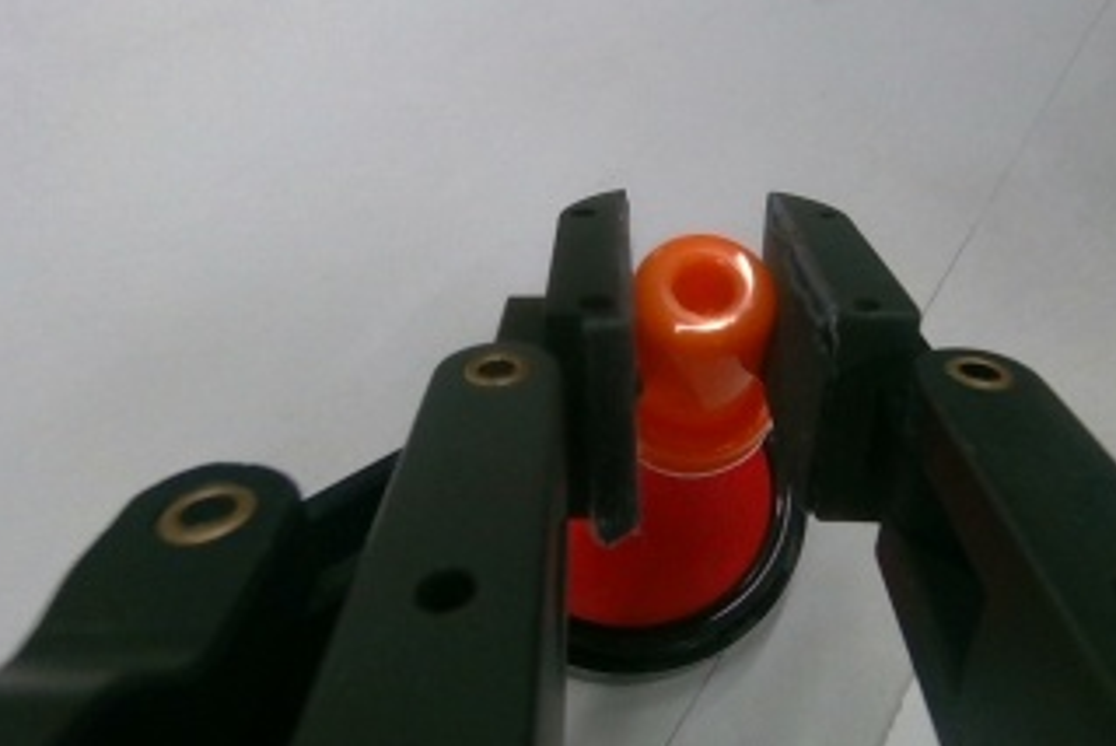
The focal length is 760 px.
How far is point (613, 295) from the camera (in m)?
0.08
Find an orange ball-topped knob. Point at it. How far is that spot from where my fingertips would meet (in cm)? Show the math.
Where the fingertips would meet: pixel (677, 299), depth ~ 10.8 cm
Orange ball-topped knob: pixel (701, 285), depth ~ 10.3 cm
Forward = object depth - fingertip depth = 10.3 - 10.8 = -0.5 cm
Right of the fingertips ~ 0.3 cm
Down from the fingertips ~ -0.2 cm
Distance = sqrt(forward**2 + right**2 + down**2) = sqrt((-0.5)**2 + 0.3**2 + (-0.2)**2) = 0.6 cm
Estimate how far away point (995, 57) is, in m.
0.27
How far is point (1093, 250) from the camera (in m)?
0.21
